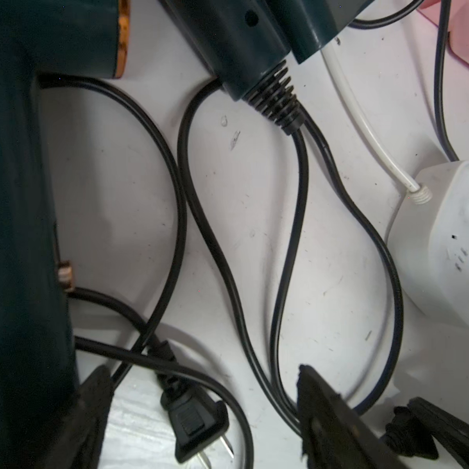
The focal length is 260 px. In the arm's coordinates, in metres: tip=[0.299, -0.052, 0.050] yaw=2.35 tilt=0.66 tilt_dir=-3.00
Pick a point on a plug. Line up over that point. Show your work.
Plug: at (199, 417)
Spot straight below the gripper: (173, 346)
Gap right in the image ≈ 0.010 m
Gap up in the image ≈ -0.028 m
Image right, in the arm's axes = (cos(yaw), sin(yaw)) = (cos(2.35), sin(2.35)) = (-0.703, 0.711)
Image up, in the arm's axes = (-sin(yaw), cos(yaw)) = (-0.711, -0.703)
Move = gap right * image right + gap up * image up = 0.010 * (-0.703, 0.711) + (-0.028) * (-0.711, -0.703) = (0.013, 0.027) m
Target = tip + move = (0.299, -0.052) + (0.013, 0.027) = (0.312, -0.025) m
Distance to move = sqrt(0.013^2 + 0.027^2) = 0.030 m
Lined up to begin with (within 0.02 m)? 0.030 >= 0.02, so no
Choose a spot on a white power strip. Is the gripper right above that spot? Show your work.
White power strip: at (451, 274)
Spot straight below the gripper: (173, 346)
Gap right in the image ≈ 0.182 m
Gap up in the image ≈ 0.025 m
Image right, in the arm's axes = (cos(yaw), sin(yaw)) = (cos(2.35), sin(2.35)) = (-0.703, 0.711)
Image up, in the arm's axes = (-sin(yaw), cos(yaw)) = (-0.711, -0.703)
Move = gap right * image right + gap up * image up = 0.182 * (-0.703, 0.711) + 0.025 * (-0.711, -0.703) = (-0.146, 0.112) m
Target = tip + move = (0.299, -0.052) + (-0.146, 0.112) = (0.153, 0.060) m
Distance to move = sqrt((-0.146)^2 + 0.112^2) = 0.184 m
Lined up (within 0.02 m)? 0.184 >= 0.02, so no
